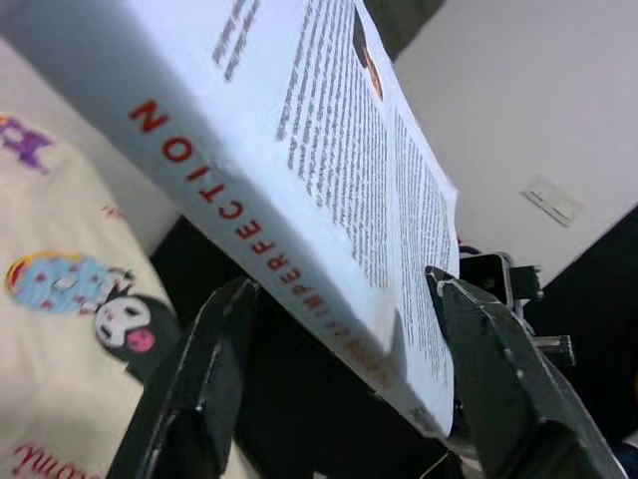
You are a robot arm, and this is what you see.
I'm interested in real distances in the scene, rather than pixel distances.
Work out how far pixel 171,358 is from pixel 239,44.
6.0 centimeters.
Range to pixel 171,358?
7.7 centimeters.
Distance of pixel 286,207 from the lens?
7.5 centimeters.
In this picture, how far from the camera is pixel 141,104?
6.2 centimeters.
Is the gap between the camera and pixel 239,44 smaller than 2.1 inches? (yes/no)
No.
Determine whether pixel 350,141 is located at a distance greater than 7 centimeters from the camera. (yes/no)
Yes.
